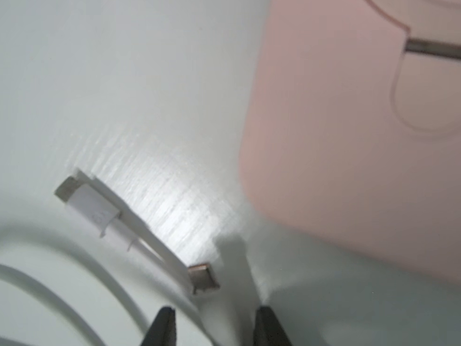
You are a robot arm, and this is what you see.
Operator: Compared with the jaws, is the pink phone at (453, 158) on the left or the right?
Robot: Right.
